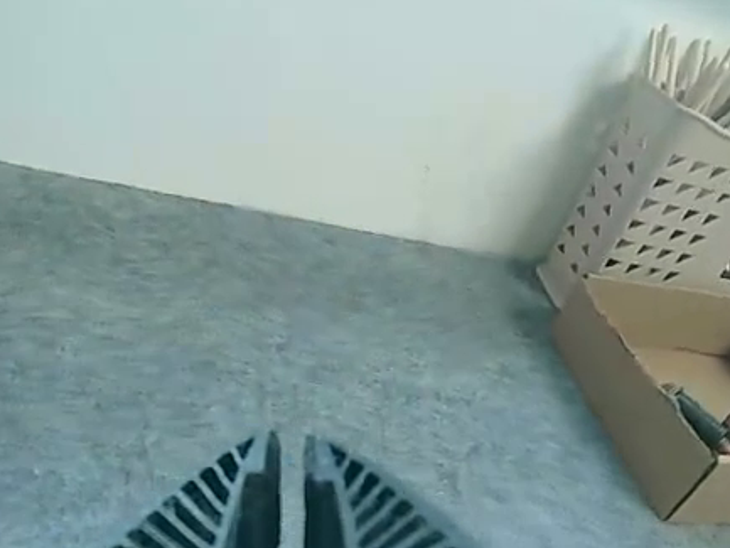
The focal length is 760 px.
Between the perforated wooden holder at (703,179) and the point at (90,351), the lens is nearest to the point at (90,351).
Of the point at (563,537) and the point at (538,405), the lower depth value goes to the point at (563,537).
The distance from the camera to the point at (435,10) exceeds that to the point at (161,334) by 83 mm.
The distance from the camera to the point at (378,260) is 520 mm.
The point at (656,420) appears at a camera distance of 403 mm.
